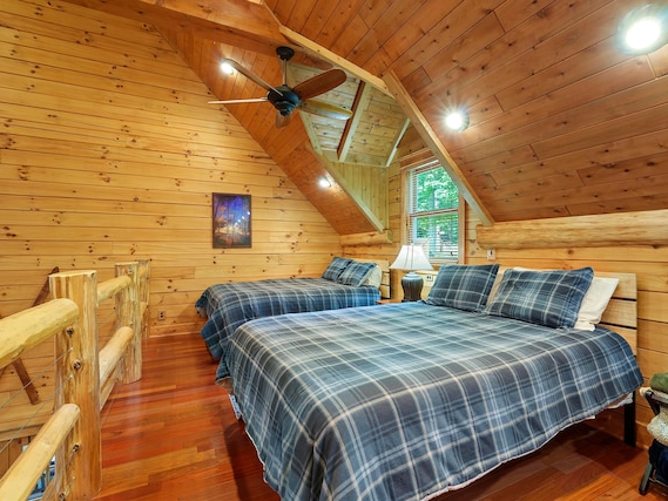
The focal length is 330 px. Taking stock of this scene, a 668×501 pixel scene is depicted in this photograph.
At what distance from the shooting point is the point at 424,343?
5.64 feet

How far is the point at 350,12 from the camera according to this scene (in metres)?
2.20

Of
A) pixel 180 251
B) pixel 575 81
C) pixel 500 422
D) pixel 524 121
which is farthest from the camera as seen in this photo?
pixel 180 251

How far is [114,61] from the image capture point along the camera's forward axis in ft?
13.6

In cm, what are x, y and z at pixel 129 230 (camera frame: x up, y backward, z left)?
(25, -425, 252)

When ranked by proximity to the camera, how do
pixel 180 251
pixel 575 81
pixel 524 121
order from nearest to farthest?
pixel 575 81 → pixel 524 121 → pixel 180 251

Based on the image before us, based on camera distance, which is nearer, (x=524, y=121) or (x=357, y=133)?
(x=524, y=121)

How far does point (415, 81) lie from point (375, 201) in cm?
203

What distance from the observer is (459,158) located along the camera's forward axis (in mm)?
2569

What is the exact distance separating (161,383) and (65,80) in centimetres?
363

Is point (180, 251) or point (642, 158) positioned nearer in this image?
point (642, 158)

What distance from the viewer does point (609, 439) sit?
6.49ft

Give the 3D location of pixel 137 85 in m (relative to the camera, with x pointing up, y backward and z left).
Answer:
(2.05, -4.24, 2.42)

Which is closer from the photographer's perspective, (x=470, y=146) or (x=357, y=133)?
(x=470, y=146)

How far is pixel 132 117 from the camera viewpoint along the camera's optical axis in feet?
13.9

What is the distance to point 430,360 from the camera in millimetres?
1441

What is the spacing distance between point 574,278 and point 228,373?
7.35 feet

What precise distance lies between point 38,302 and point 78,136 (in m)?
1.92

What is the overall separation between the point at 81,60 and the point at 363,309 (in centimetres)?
436

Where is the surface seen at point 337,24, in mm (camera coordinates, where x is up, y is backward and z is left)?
(1589, -2350, -30)

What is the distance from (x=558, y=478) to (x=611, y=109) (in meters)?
1.88

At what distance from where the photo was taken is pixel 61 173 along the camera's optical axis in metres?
3.94

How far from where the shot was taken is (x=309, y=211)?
526 centimetres
